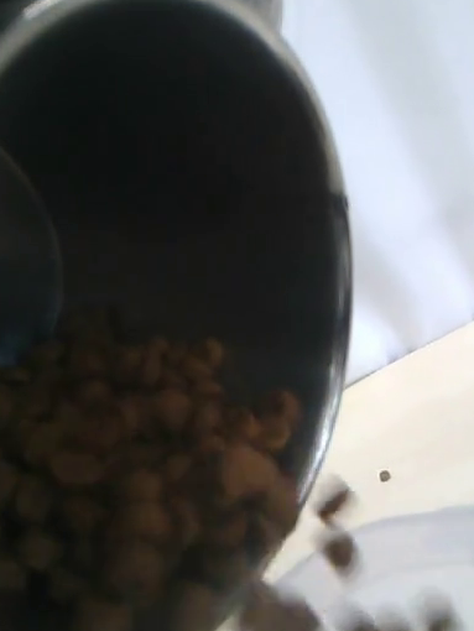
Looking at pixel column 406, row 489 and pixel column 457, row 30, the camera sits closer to pixel column 406, row 489.
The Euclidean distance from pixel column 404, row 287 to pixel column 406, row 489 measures 23.4cm.
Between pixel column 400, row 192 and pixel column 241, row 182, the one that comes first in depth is pixel column 241, row 182.
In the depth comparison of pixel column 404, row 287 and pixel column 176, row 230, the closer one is pixel column 176, row 230.
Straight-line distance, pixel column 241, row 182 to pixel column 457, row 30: 51.9cm.
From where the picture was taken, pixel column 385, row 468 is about 43.0cm away.
